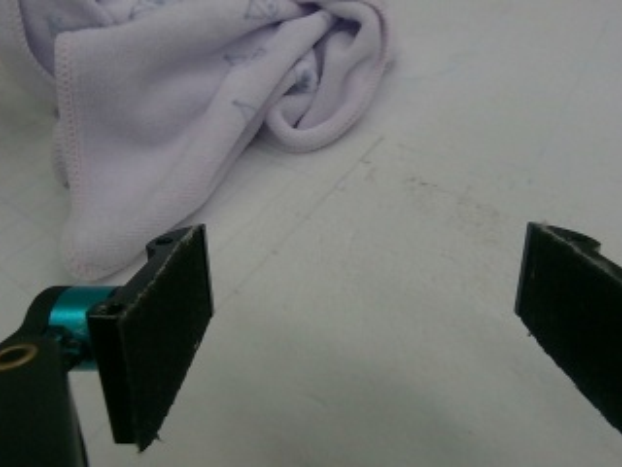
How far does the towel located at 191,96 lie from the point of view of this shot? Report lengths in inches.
8.0in

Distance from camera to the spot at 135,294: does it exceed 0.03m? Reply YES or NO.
YES

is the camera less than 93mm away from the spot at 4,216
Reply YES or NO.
NO

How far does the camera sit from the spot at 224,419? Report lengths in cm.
13.1cm

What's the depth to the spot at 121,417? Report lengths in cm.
6.7cm

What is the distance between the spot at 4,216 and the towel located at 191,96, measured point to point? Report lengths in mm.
107mm

